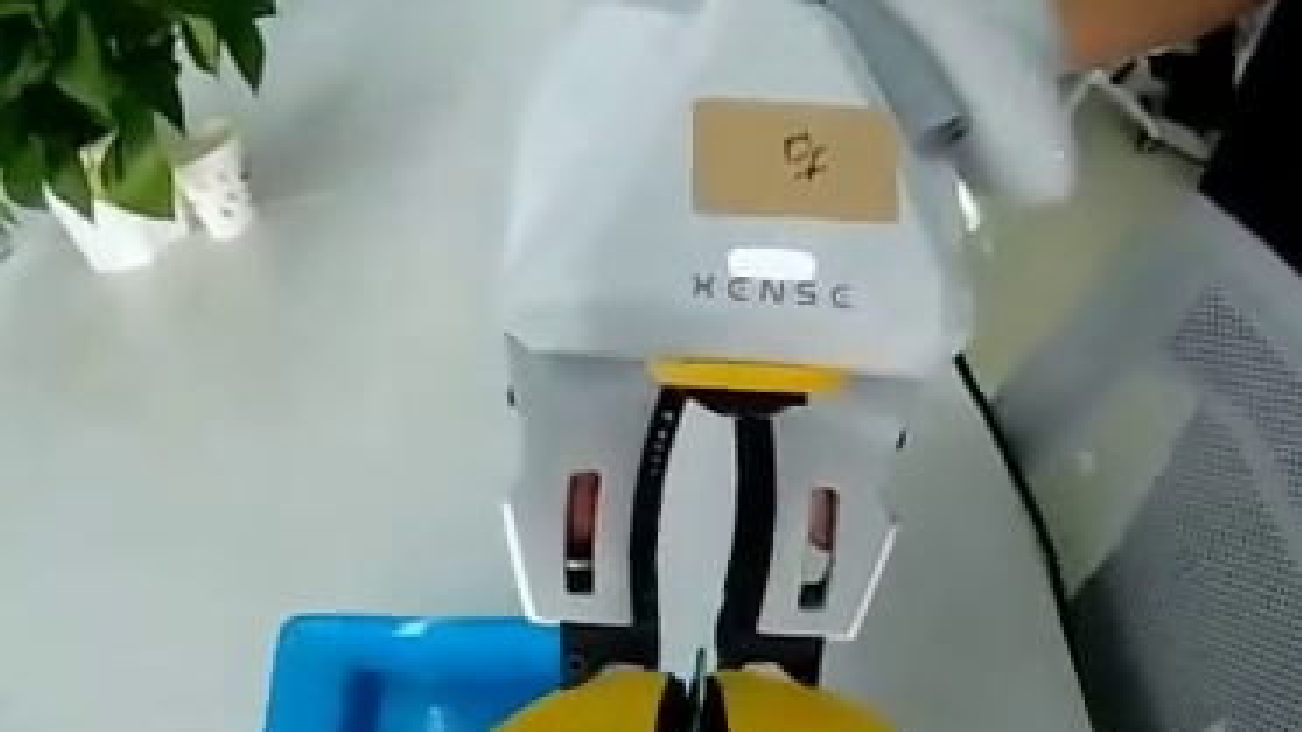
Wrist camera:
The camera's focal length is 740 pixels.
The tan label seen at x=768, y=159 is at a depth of 8.5 cm.
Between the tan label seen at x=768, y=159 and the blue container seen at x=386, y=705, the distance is 29.2 cm.
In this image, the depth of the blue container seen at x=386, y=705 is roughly 27.1 cm.
